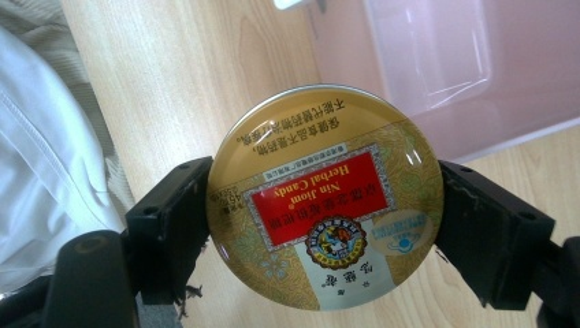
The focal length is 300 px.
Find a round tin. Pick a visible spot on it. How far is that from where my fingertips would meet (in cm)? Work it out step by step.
Where the fingertips would meet: at (313, 181), depth ≈ 11.2 cm
Round tin: at (324, 189), depth ≈ 8.0 cm
Forward = object depth - fingertip depth = 8.0 - 11.2 = -3.2 cm
Right of the fingertips ≈ 0.1 cm
Down from the fingertips ≈ 0.0 cm
Total distance = √(forward² + right² + down²) = √((-3.2)² + 0.1² + 0.0²) = 3.2 cm
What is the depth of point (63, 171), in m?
0.28
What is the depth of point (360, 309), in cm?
27.8
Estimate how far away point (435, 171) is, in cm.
8.0
